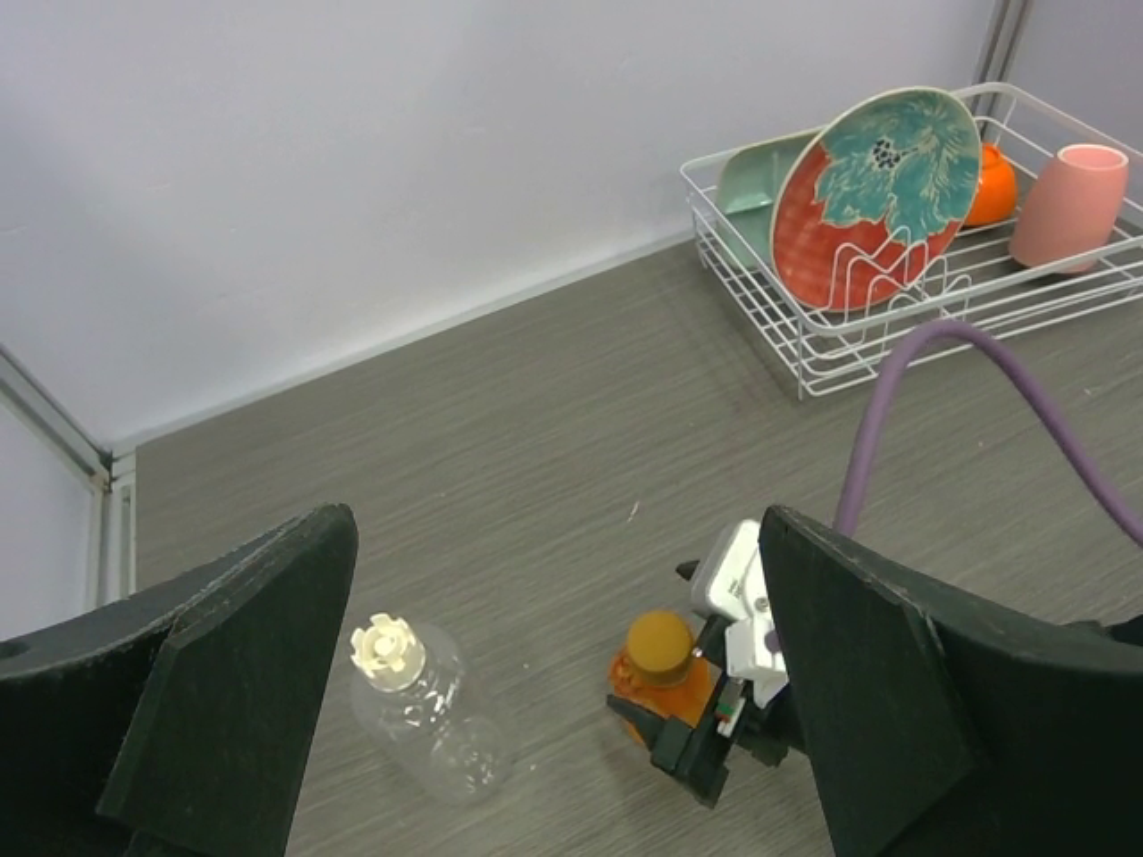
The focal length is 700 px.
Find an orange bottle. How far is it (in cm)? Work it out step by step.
Location: (993, 204)
Edge pixels: (988, 223), (1003, 157)
Size in pixels = sqrt((1003 - 988)**2 + (223 - 157)**2) = 68 px
Physical size ~ 7.5 cm
Depth = focal length * physical size / size in pixels = 700 * 7.5 / 68 = 77.2 cm
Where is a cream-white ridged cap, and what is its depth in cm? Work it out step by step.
Location: (386, 656)
Edge pixels: (367, 627), (411, 683)
Size in pixels = sqrt((411 - 367)**2 + (683 - 627)**2) = 71 px
Physical size ~ 3.7 cm
Depth = focal length * physical size / size in pixels = 700 * 3.7 / 71 = 36.5 cm
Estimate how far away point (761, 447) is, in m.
0.634
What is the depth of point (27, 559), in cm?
60.5
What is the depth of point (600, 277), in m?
0.828
